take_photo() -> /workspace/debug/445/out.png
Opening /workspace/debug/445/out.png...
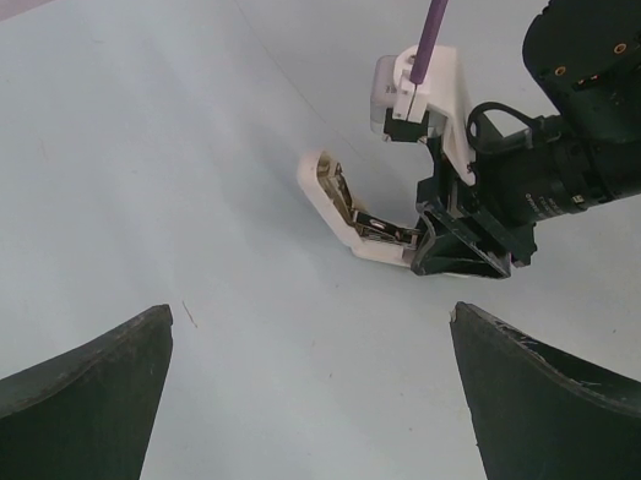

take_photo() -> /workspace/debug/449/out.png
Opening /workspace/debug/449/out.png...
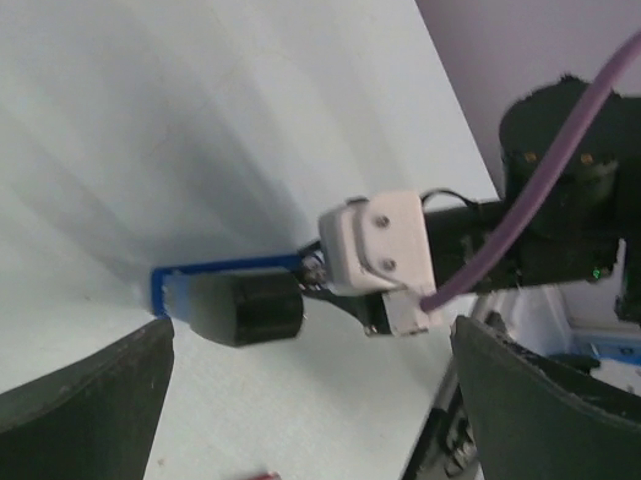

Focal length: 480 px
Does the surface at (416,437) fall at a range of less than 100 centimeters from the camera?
Yes.
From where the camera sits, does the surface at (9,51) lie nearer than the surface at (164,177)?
Yes.
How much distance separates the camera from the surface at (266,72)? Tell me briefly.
Around 38.1 centimeters.
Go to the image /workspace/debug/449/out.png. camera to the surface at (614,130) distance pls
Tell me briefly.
Roughly 20.5 centimeters.
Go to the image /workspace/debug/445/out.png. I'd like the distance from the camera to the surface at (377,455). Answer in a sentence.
Its depth is about 34.2 centimeters.
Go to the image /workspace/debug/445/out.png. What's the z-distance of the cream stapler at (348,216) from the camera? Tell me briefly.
Approximately 34.7 centimeters.
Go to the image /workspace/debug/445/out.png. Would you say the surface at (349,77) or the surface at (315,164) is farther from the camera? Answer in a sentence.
That's the surface at (349,77).
